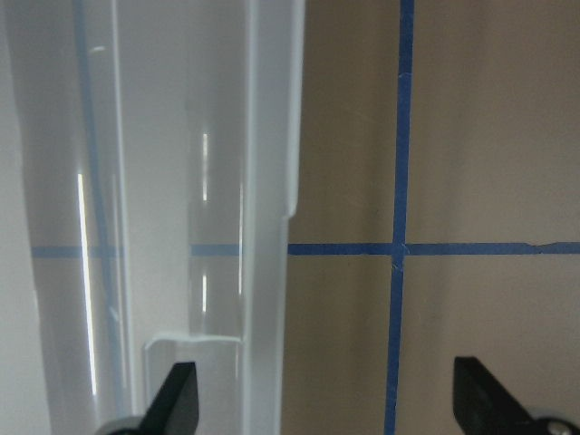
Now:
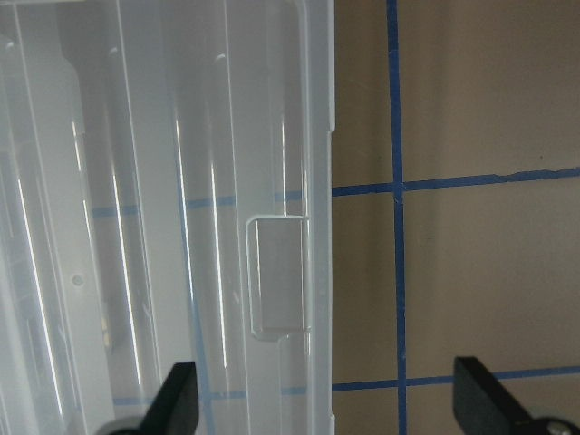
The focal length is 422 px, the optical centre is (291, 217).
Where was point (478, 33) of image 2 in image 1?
[520, 58]
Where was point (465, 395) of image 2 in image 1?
on the gripper
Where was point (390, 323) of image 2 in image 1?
[376, 417]
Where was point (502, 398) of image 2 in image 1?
on the gripper
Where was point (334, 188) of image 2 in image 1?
[315, 245]
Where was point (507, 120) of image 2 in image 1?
[547, 174]
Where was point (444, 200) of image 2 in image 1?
[457, 271]
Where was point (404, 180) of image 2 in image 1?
[407, 242]
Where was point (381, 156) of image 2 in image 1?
[379, 208]
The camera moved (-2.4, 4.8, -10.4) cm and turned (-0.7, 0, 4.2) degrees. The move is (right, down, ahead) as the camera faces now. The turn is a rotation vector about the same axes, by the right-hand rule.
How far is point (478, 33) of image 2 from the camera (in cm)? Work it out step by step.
Same point in image 1: (520, 58)
Lens distortion: small
Corrected for the turn = (520, 58) rotated by (0.7, 0, -4.2) degrees = (509, 36)
Shift in x = 509 − 478 = 31 px
Pixels from centre = 509 − 291 = 218 px
Depth = (focal length × move right − pixels from centre × move ahead) / shift = (422 × (-2.4) − 218 × (-10.4)) / 31 = (-1012.8 − (-2267.2)) / 31 = 1254.4 / 31 = 40.5 cm
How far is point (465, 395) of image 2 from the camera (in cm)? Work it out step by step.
Same point in image 1: it moves with the camera, so can't triangulate
Depth by eye ≈ 13.5 cm
